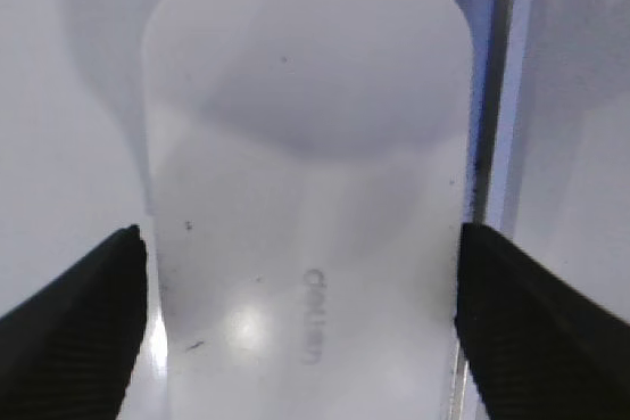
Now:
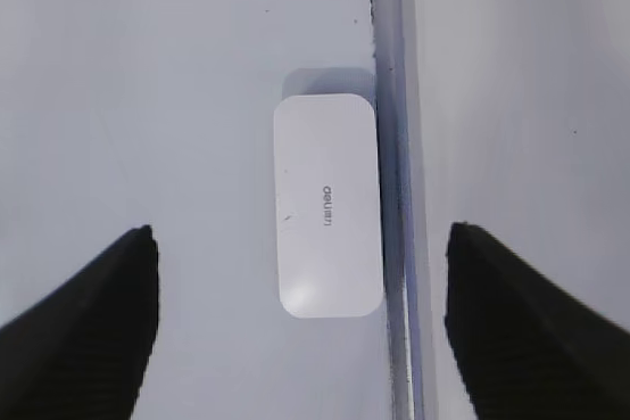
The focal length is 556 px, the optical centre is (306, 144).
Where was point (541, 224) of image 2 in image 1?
out of view
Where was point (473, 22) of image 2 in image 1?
out of view
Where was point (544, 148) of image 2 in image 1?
out of view
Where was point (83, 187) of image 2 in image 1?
out of view
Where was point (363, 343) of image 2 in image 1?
out of view
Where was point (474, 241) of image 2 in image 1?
on the gripper
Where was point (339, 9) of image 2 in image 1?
out of view
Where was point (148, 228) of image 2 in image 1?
on the gripper
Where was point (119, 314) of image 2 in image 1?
on the gripper
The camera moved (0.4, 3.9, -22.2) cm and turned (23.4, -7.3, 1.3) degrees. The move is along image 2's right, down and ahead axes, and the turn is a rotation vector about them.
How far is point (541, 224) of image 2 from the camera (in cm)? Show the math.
Same point in image 1: out of view, so can't triangulate
Depth by eye ≈ 35.5 cm
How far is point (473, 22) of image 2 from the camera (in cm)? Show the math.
Same point in image 1: out of view, so can't triangulate
Depth by eye ≈ 36.3 cm
